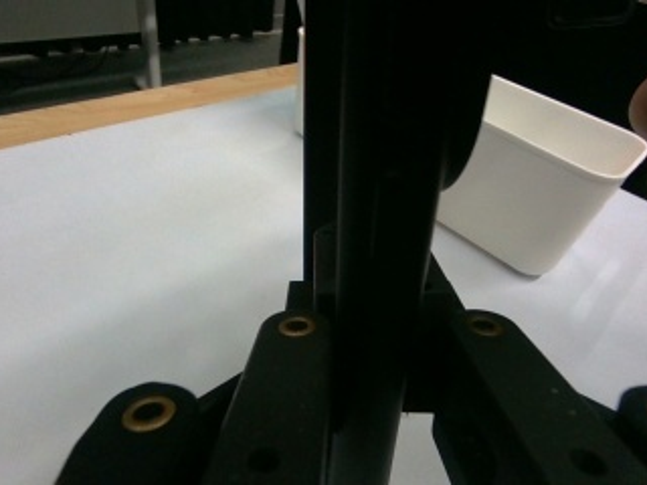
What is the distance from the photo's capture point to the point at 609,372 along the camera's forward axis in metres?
0.267

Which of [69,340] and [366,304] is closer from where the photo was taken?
[366,304]

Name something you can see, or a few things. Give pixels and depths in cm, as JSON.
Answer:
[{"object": "case", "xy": [381, 152], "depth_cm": 5.7}]

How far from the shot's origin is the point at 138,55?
208.2cm

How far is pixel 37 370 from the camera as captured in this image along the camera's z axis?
0.692ft

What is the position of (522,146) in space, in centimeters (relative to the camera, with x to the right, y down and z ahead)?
(12.6, -6.1, 27.8)

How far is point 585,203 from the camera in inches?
10.67

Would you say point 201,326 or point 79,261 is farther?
point 79,261

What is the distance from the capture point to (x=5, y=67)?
1776 mm

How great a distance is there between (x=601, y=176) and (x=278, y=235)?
20.7 centimetres

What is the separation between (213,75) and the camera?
6.796ft

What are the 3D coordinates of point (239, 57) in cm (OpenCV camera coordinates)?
(-44.1, -97.2, 230.3)

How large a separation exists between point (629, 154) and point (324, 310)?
0.325 metres

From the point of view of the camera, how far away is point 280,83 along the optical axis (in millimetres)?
557

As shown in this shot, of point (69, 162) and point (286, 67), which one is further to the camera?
point (286, 67)

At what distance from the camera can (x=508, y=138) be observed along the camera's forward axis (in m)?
0.282

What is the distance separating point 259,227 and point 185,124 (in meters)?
0.163

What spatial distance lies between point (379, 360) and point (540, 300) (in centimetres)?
27.6
